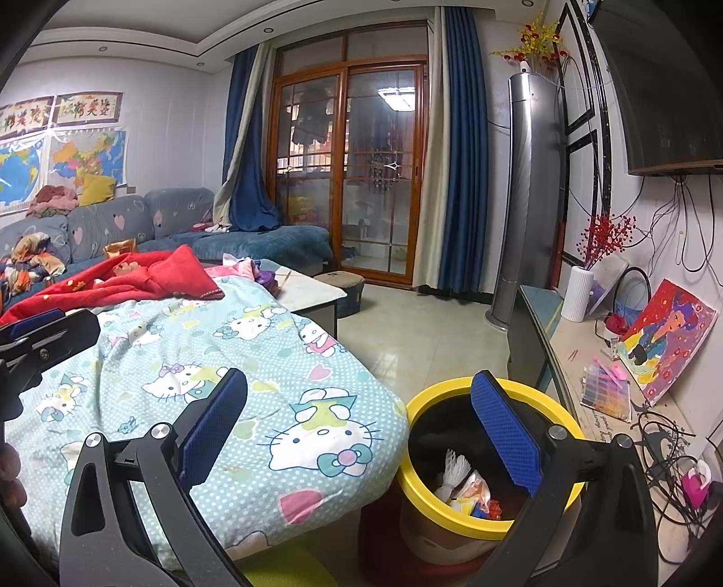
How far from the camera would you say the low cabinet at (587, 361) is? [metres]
0.55 m

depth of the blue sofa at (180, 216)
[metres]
2.42 m

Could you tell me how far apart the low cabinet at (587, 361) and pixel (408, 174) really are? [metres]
2.15 m

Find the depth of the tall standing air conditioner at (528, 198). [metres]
1.40 m

